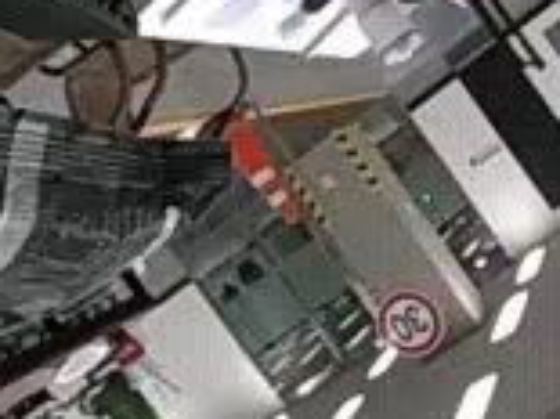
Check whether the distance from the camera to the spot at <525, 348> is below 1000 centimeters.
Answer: yes
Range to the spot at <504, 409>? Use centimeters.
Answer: approx. 506.8 centimeters
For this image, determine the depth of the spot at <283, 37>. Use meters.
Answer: approx. 1.655 meters
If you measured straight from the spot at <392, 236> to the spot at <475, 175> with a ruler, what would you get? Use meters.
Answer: approx. 2.193 meters
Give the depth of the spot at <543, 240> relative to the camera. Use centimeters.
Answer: approx. 959.1 centimeters
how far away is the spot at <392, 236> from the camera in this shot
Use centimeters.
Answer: approx. 820.3 centimeters
